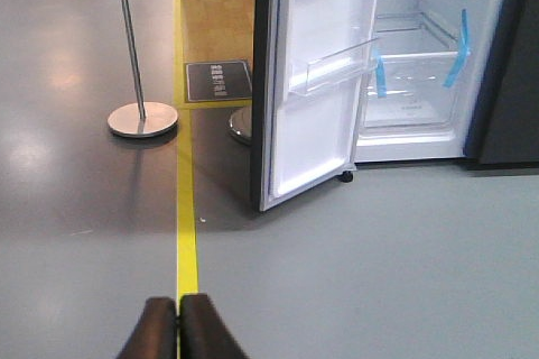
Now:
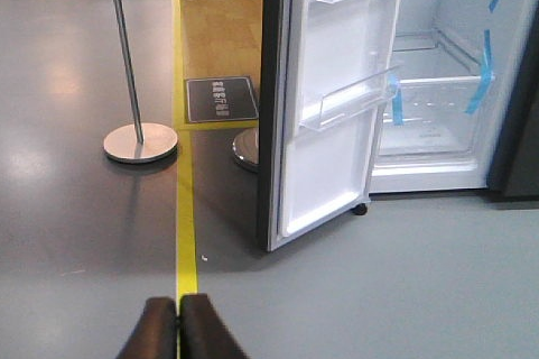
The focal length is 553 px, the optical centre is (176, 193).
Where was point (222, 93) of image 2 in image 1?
[220, 75]
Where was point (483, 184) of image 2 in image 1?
[461, 153]
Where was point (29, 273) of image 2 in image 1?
[40, 233]
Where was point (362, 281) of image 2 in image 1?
[346, 237]
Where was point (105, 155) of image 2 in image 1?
[110, 130]
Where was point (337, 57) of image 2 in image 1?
[323, 30]
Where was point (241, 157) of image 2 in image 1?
[237, 132]
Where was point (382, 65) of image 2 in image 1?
[365, 38]
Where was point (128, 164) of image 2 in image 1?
[131, 138]
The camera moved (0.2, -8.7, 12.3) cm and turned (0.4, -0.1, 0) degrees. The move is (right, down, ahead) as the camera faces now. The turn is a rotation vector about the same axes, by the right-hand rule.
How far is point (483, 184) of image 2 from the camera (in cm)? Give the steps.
Match in image 1: (461, 153)
Lens distortion: small
Without the rotation = (461, 153) rotated by (-0.4, 0.1, 0) degrees = (462, 157)
Parallax in y = 157 - 184 = -27 px
Pixels from centre = 157 - 193 = -36 px
Depth = (focal length × move down - pixels from centre × move ahead) / parallax = (553 × (-8.7) - (-36) × 12.3) / (-27) = (-4811.1 - (-442.8)) / (-27) = -4368.3 / (-27) = 161.8 cm
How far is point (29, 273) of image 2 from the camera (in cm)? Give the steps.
Match in image 1: (40, 233)
Lens distortion: small
Without the rotation = (40, 233) rotated by (-0.4, 0.1, 0) degrees = (41, 237)
Parallax in y = 237 - 273 = -36 px
Pixels from centre = 237 - 193 = 44 px
Depth = (focal length × move down - pixels from centre × move ahead) / parallax = (553 × (-8.7) - 44 × 12.3) / (-36) = (-4811.1 - 541.2) / (-36) = -5352.3 / (-36) = 148.7 cm
